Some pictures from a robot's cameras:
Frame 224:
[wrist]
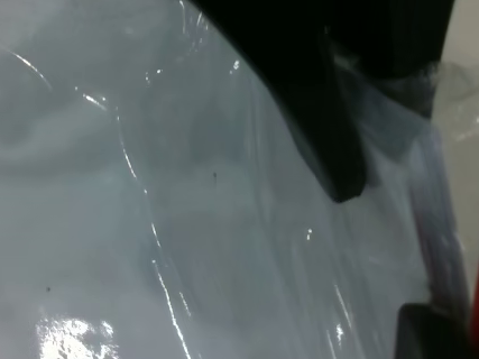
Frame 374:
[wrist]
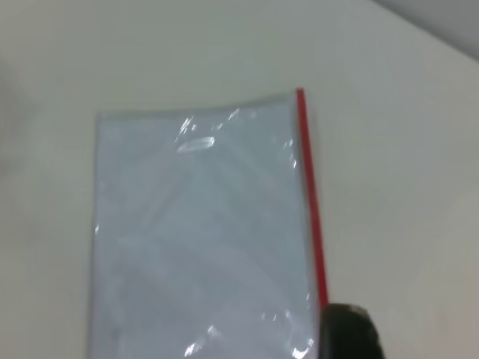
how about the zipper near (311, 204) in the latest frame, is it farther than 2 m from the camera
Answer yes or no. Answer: No.
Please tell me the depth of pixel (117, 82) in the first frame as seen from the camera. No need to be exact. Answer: Around 0.24 m.
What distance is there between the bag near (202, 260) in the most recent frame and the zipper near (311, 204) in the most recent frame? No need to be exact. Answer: About 0.13 m apart.
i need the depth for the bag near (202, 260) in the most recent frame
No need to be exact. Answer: I'd say 0.69 m.
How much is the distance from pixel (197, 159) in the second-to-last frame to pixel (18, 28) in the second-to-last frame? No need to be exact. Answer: Close to 0.08 m.
